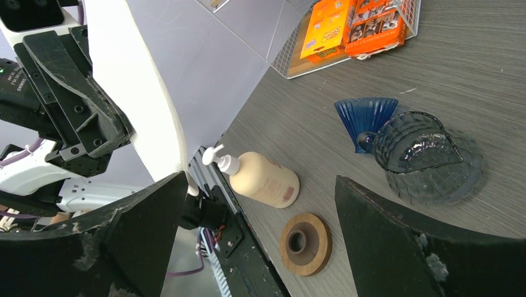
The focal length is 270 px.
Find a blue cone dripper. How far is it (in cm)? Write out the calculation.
Position in the image: (366, 112)
Endpoints: (347, 129), (395, 107)
Size in the image = sqrt((395 - 347)**2 + (129 - 107)**2) = 53 px
Actual size ~ 7.5 cm
Depth = focal length * actual size / size in the image = 270 * 7.5 / 53 = 38.2 cm
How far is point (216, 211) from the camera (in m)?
0.60
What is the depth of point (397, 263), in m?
0.08
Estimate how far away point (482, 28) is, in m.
0.38
